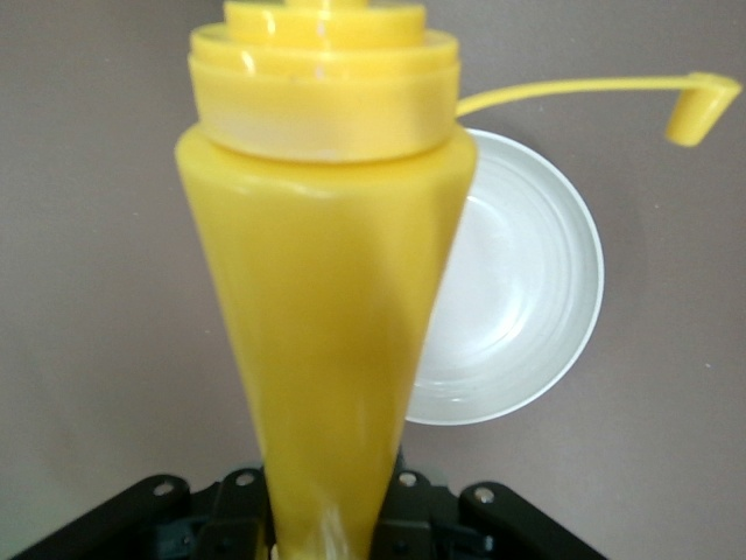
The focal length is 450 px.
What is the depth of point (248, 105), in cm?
8.4
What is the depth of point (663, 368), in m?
0.316
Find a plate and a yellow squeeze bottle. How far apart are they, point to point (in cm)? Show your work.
Plate: pixel (516, 309), depth ≈ 30.9 cm
Yellow squeeze bottle: pixel (328, 158), depth ≈ 9.5 cm
Gap across the image ≈ 11.6 cm
Depth gap = 30.9 - 9.5 = 21.4 cm
Distance = sqrt(gap across the image^2 + depth gap^2) = sqrt(11.6^2 + 21.4^2) = 24.3 cm
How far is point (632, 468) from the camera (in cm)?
33.8
